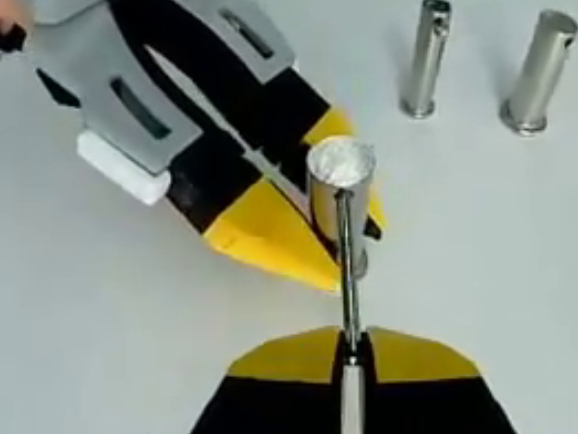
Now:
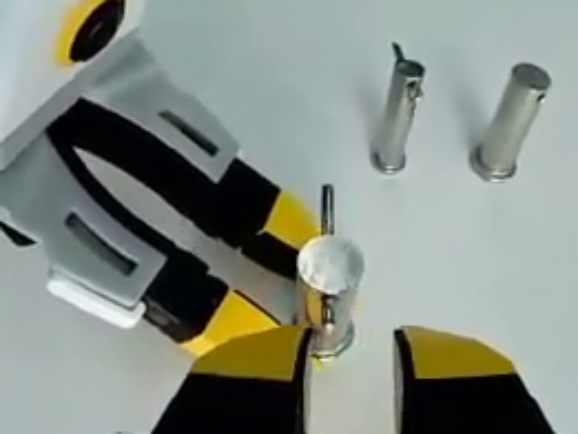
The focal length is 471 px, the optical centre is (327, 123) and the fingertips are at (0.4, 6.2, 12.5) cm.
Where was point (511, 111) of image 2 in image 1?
[540, 59]
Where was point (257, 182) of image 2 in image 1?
[307, 94]
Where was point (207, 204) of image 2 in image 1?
[252, 104]
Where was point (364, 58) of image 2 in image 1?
[400, 14]
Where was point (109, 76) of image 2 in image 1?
out of view
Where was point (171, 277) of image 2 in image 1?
[204, 153]
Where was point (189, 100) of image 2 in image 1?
[250, 6]
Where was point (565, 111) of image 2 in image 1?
out of view
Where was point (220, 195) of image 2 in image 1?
[266, 97]
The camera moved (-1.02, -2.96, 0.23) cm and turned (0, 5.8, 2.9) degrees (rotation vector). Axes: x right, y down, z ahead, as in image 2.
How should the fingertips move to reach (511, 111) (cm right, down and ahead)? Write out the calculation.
In image 1: (540, 59)
Lens distortion: too large to triangulate
Depth by eye ~ 20.6 cm
Right of the camera ~ 8.5 cm
Down from the camera ~ -0.6 cm
Offset = (right, down, depth) - fingertips = (8.5, -0.6, 20.6) - (0.4, 6.2, 12.5) = (8.1, -6.8, 8.1) cm
Would the fingertips close on that exact spot? no
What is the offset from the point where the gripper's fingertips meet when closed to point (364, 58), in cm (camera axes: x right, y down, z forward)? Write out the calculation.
In image 1: (400, 14)
Lens distortion: too large to triangulate
Depth by eye ~ 30.2 cm
Right of the camera = (x - centre x) * depth / focal length = (364 - 327) * 30.2 / 471 = 2.4 cm
Down from the camera = (y - centre y) * depth / focal length = (58 - 123) * 30.2 / 471 = -4.2 cm
Offset = (right, down, depth) - fingertips = (2.4, -4.2, 30.2) - (0.4, 6.2, 12.5) = (2.0, -10.4, 17.7) cm
Would the fingertips close on that exact spot? no
